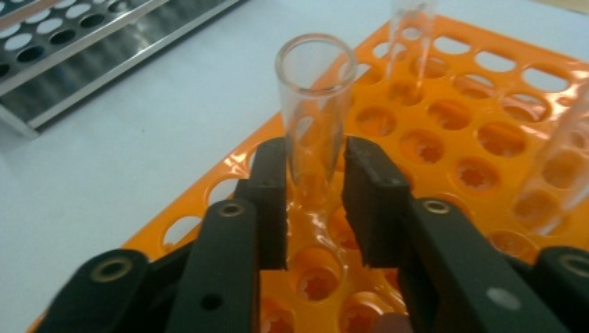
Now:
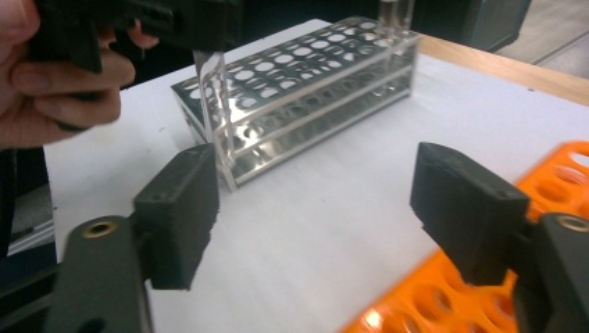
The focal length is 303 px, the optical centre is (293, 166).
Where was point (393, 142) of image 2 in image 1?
[238, 48]
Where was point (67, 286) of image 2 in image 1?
on the gripper
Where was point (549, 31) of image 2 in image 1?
out of view
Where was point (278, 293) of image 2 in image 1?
[71, 251]
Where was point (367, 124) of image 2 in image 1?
[211, 31]
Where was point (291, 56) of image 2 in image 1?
out of view
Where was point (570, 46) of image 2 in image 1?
out of view
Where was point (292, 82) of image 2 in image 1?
out of view
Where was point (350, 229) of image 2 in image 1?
[170, 160]
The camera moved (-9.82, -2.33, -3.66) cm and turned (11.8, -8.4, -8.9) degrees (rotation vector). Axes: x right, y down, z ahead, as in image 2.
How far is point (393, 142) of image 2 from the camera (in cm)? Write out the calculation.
Match in image 1: (238, 48)
Lens distortion: small
With the camera's turn undone = (238, 48) rotated by (-11.8, 8.4, 8.9) degrees = (298, 113)
Parallax in x = 298 − 393 = -95 px
Pixels from centre = 298 − 293 = 5 px
Depth = (focal length × move right − pixels from centre × move ahead) / parallax = (303 × (-9.82) − 5 × (-3.66)) / (-95) = (-2975.46 − (-18.3)) / (-95) = -2957.16 / (-95) = 31.1 cm
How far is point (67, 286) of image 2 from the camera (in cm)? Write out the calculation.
Match in image 1: it moves with the camera, so can't triangulate
Depth ≈ 5.1 cm
